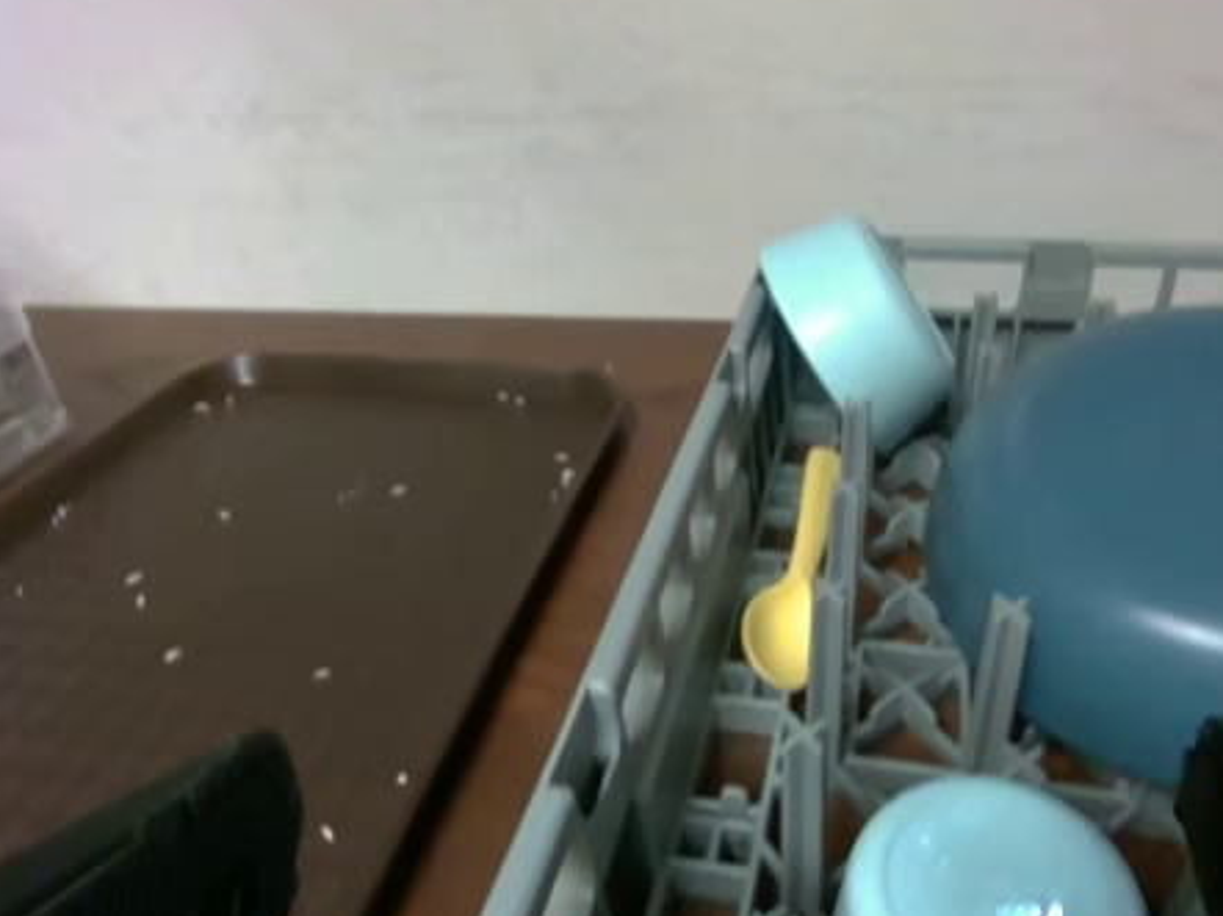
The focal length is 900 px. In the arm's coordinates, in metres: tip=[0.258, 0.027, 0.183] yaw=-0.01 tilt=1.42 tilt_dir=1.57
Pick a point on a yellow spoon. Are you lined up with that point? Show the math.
Yellow spoon: at (776, 615)
Spot straight below the gripper: below the picture
Error right in the picture ≈ 0.007 m
Error up in the picture ≈ 0.199 m
Picture right, in the arm's axes = (cos(yaw), sin(yaw)) = (cos(-0.01), sin(-0.01)) = (1.000, -0.010)
Picture up, in the arm's axes = (-sin(yaw), cos(yaw)) = (0.010, 1.000)
Move = error right · picture right + error up · picture up = 0.007 · (1.000, -0.010) + 0.199 · (0.010, 1.000) = (0.009, 0.199) m
Goal = tip + move = (0.258, 0.027) + (0.009, 0.199) = (0.267, 0.226) m
Distance to move = √(0.009² + 0.199²) = 0.199 m
Lined up (within 0.02 m)? 0.199 ≥ 0.02, so no
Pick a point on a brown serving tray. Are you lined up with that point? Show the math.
Brown serving tray: at (142, 626)
Spot straight below the gripper: below the picture
Error right in the picture ≈ -0.276 m
Error up in the picture ≈ 0.235 m
Picture right, in the arm's axes = (cos(yaw), sin(yaw)) = (cos(-0.01), sin(-0.01)) = (1.000, -0.010)
Picture up, in the arm's axes = (-sin(yaw), cos(yaw)) = (0.010, 1.000)
Move = error right · picture right + error up · picture up = -0.276 · (1.000, -0.010) + 0.235 · (0.010, 1.000) = (-0.274, 0.238) m
Goal = tip + move = (0.258, 0.027) + (-0.274, 0.238) = (-0.016, 0.265) m
Distance to move = √((-0.274)² + 0.238²) = 0.363 m
Lined up (within 0.02 m)? 0.363 ≥ 0.02, so no
